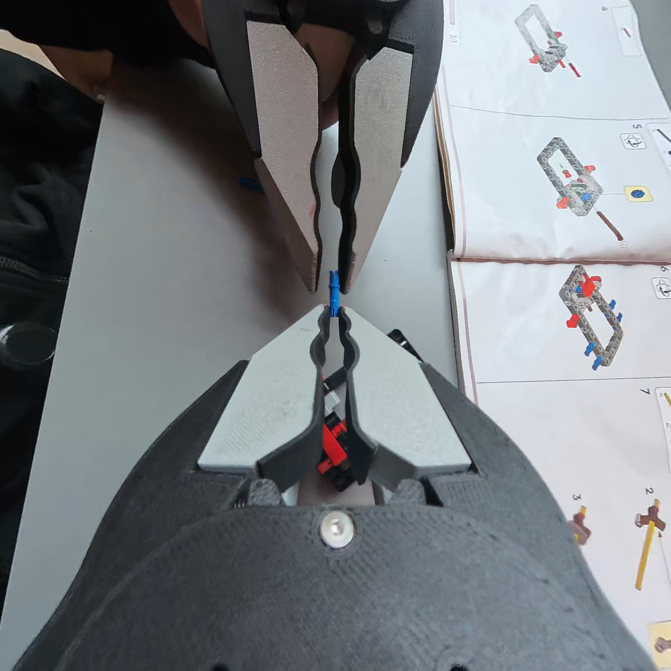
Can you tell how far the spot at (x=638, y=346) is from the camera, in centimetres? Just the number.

19.4

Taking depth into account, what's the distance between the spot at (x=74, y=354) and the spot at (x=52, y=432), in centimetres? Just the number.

4.4

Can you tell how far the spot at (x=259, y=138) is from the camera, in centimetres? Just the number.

11.0

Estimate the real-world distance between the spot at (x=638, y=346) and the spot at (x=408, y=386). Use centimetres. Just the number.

21.6

